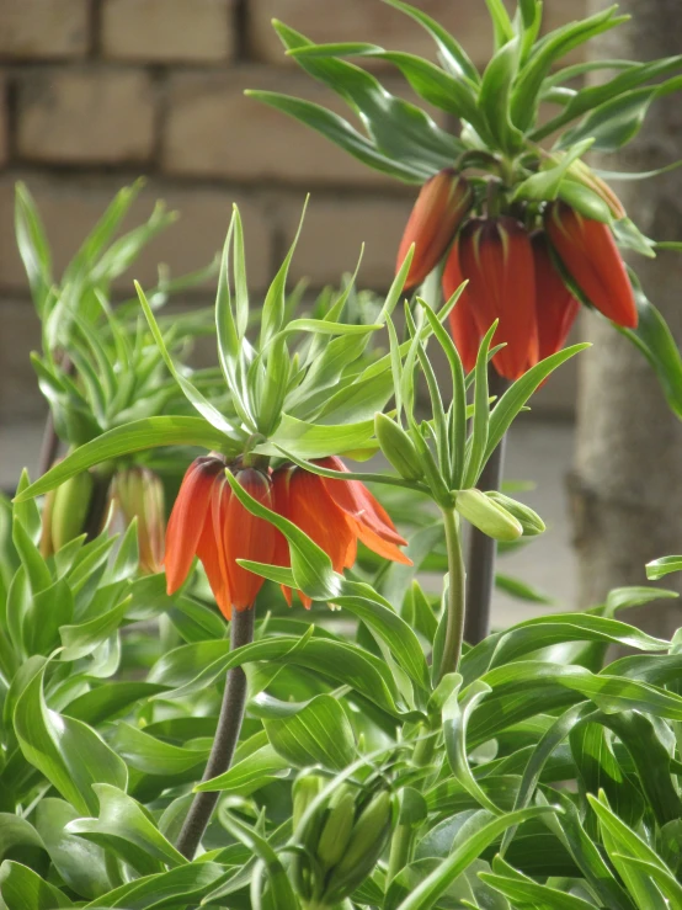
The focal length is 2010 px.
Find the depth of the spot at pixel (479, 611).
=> Judging by eye, the spot at pixel (479, 611) is 4.1ft from the camera.
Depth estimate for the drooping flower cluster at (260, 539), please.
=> The range from the camera to the drooping flower cluster at (260, 539) is 3.5ft.
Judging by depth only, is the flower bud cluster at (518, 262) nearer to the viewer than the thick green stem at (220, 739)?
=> No
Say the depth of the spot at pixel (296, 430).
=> The range from the camera to the spot at pixel (296, 430) is 3.4ft.
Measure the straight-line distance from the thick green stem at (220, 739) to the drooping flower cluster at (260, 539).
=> Taking depth into account, the thick green stem at (220, 739) and the drooping flower cluster at (260, 539) are 0.4ft apart.
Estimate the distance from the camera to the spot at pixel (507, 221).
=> The distance from the camera to the spot at pixel (507, 221) comes out to 4.1ft.
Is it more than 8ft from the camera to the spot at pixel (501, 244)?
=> No
